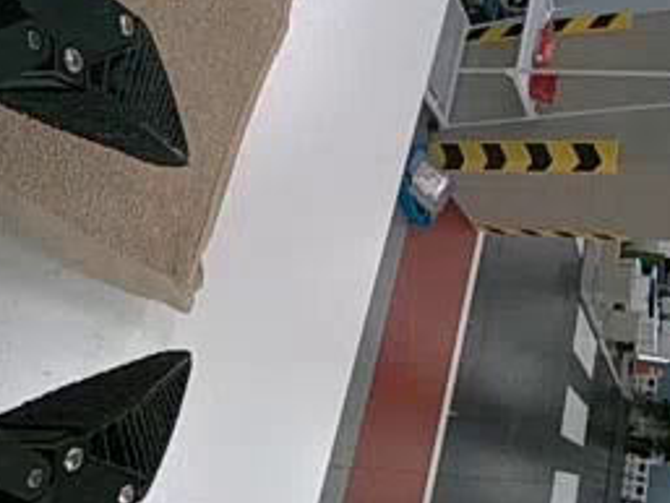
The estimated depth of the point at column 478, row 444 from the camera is 3.525 meters.
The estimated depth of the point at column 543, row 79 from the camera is 2.097 meters.
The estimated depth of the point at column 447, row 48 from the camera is 2.417 meters.
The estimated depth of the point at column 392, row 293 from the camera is 2.355 meters.
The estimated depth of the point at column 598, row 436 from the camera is 8.801 meters.
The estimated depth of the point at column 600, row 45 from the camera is 2.251 meters.
